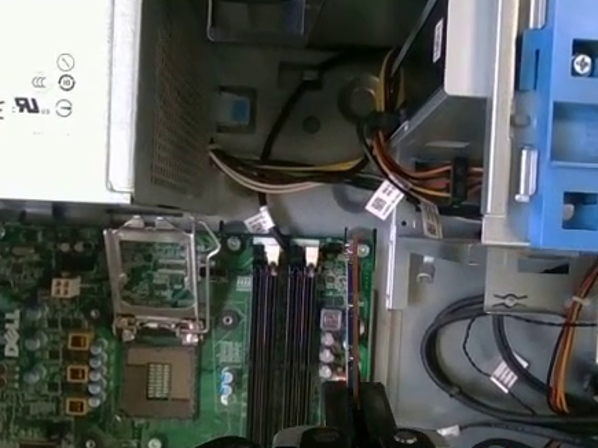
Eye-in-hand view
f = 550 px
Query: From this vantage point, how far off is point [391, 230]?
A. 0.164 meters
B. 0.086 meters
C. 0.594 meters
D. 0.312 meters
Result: D.
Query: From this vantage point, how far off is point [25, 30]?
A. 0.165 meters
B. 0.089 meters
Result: A.
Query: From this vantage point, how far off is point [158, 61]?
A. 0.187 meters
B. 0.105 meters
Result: A.
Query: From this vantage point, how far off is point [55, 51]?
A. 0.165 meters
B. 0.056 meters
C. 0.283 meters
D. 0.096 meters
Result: A.
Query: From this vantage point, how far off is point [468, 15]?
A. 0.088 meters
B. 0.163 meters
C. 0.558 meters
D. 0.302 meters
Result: B.
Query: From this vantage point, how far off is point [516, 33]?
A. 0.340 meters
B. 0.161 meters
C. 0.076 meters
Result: B.
